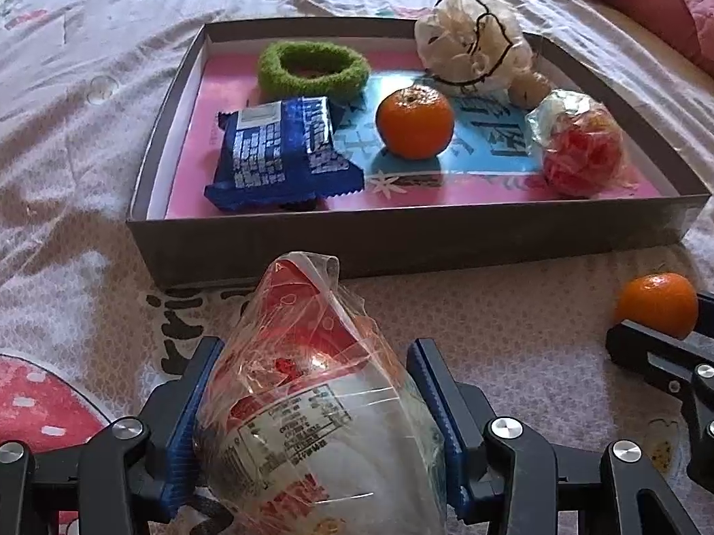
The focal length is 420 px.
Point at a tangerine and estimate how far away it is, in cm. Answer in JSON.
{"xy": [414, 124], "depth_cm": 19.4}
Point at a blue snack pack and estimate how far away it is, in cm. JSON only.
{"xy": [282, 154], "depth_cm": 17.4}
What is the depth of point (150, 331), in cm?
14.4
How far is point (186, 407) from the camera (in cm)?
8.2
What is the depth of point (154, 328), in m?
0.146
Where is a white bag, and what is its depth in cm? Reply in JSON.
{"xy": [472, 47], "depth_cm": 26.6}
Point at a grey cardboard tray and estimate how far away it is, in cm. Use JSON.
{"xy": [396, 240], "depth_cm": 15.5}
